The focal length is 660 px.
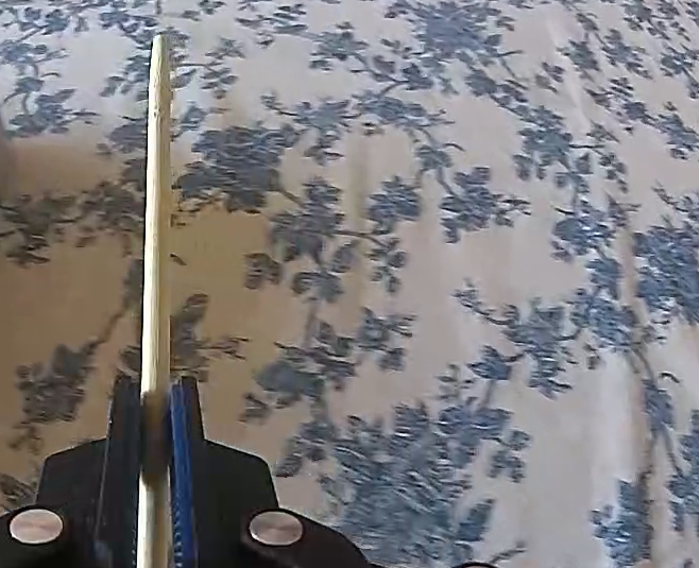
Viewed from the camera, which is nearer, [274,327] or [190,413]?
[190,413]

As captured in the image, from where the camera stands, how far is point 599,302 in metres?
0.293

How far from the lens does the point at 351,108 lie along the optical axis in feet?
1.150

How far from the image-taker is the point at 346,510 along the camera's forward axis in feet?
0.730

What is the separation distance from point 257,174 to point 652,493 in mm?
233

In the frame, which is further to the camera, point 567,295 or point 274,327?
point 567,295

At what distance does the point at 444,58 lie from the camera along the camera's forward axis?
39.1 cm

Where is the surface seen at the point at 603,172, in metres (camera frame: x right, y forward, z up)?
(0.147, 0.348, 0.058)

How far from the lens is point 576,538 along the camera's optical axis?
227mm

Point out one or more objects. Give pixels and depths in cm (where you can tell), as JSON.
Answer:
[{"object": "pale chopstick", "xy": [154, 203]}, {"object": "blue-flowered cloth", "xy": [476, 160], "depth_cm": 33.8}]

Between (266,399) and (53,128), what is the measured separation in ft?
0.628

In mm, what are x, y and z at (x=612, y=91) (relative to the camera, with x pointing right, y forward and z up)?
(183, 401, 120)

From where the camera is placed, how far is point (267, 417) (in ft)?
0.782

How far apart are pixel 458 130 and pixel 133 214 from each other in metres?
0.181

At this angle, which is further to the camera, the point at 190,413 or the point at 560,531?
the point at 560,531

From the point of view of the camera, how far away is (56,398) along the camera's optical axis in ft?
0.748

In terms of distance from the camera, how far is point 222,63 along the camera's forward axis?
1.190 feet

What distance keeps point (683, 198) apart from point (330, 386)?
245 mm
